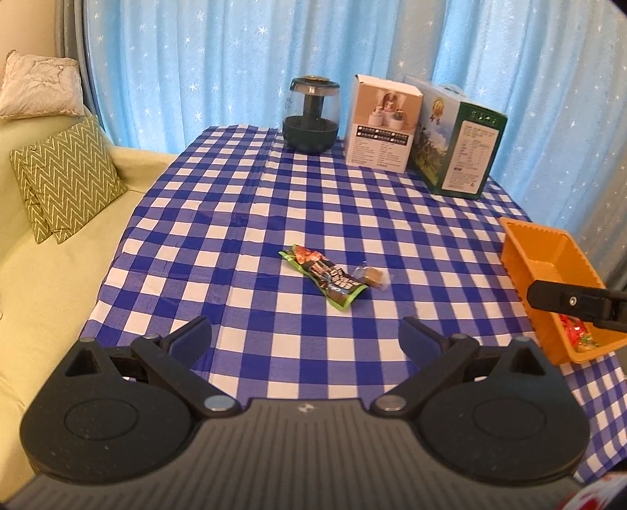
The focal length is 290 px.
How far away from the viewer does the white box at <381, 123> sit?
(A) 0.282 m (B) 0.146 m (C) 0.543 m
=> (C) 0.543 m
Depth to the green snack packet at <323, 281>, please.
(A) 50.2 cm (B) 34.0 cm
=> (B) 34.0 cm
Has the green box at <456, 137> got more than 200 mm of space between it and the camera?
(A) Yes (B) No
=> (A) Yes
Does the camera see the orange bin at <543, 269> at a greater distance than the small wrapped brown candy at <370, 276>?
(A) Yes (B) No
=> (A) Yes
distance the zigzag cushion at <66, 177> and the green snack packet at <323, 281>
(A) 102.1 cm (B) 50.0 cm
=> (A) 102.1 cm
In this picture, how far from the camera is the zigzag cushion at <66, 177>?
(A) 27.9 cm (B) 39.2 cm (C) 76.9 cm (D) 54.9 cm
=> (C) 76.9 cm
